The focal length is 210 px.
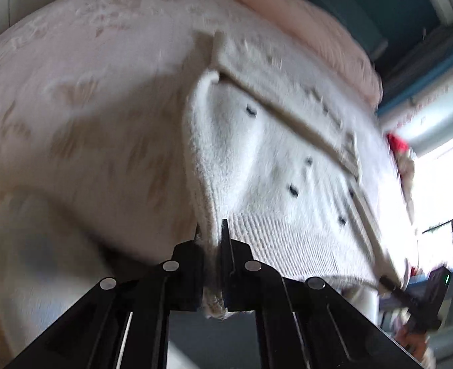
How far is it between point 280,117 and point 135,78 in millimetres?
242

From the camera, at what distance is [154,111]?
0.23 m

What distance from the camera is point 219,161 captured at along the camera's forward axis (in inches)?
7.21

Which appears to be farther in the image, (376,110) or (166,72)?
(376,110)

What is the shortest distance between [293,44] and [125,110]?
2.852ft

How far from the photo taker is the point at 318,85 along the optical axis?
2.077 ft

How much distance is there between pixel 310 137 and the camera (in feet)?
1.21

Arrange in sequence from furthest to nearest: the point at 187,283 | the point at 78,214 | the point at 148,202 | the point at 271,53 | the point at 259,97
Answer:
the point at 271,53, the point at 259,97, the point at 148,202, the point at 78,214, the point at 187,283

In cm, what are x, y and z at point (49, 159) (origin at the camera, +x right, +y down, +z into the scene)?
(-16.7, -2.1, 14.1)

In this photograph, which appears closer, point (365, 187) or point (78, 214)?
point (78, 214)

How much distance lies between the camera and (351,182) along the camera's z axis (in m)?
0.41

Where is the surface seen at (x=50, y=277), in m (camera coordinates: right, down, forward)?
(-0.146, 0.083, 0.112)

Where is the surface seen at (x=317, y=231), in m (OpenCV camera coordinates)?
(0.121, 0.063, 0.250)

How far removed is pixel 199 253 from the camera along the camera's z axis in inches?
3.54

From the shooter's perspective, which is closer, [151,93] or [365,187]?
[151,93]

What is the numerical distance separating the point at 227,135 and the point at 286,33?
36.41 inches

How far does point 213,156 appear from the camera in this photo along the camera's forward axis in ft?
0.60

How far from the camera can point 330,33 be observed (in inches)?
35.03

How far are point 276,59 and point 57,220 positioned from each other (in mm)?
618

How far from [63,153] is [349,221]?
0.44 meters

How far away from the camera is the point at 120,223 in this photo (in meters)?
0.17

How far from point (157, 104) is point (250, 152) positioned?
0.13 meters

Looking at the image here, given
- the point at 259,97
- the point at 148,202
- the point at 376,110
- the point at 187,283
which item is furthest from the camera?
the point at 376,110
